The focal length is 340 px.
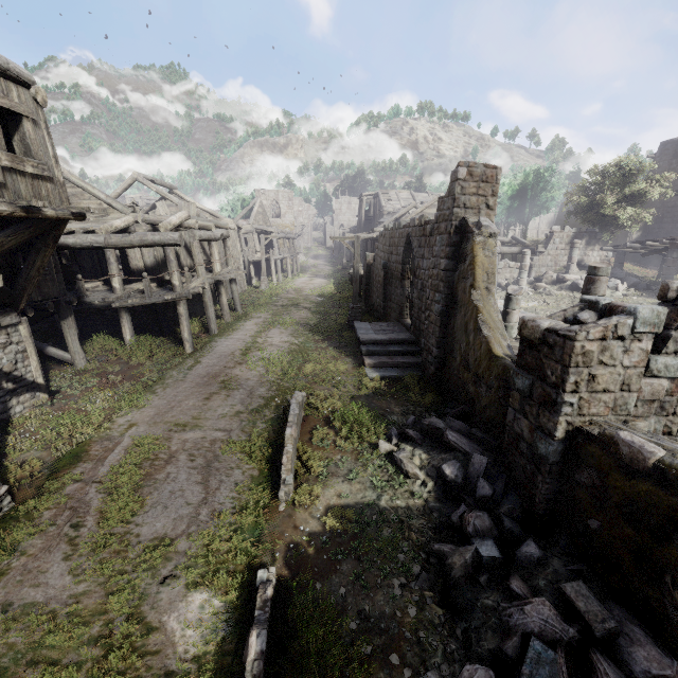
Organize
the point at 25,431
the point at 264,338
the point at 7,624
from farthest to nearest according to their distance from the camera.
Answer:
the point at 264,338, the point at 25,431, the point at 7,624

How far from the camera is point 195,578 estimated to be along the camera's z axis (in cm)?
538

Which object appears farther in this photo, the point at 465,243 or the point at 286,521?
the point at 465,243

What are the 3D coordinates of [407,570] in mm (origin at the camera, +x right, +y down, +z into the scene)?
(1160, 3929, 5754)

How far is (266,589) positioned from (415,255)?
40.9 ft

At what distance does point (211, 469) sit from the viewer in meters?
7.56

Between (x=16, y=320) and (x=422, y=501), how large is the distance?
11.9 meters

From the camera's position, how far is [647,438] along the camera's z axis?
15.8 ft

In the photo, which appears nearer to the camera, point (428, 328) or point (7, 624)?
point (7, 624)

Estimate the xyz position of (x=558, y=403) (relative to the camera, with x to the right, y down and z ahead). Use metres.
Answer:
(3.59, 1.05, 5.54)

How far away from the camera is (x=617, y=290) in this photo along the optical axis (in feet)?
67.3

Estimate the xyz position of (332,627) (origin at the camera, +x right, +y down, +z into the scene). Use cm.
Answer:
(-10, 426, 500)

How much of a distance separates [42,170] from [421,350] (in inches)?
495

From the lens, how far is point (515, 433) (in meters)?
6.78

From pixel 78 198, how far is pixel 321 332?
12.3 meters

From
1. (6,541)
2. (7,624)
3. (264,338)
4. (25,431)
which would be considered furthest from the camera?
(264,338)

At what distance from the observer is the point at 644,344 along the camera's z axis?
5.30 metres

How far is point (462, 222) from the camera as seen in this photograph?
32.5 ft

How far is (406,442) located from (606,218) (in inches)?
1029

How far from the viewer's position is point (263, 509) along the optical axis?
674 cm

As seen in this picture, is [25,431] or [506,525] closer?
[506,525]

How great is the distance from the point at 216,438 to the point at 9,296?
687cm

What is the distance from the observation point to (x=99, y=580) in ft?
17.6
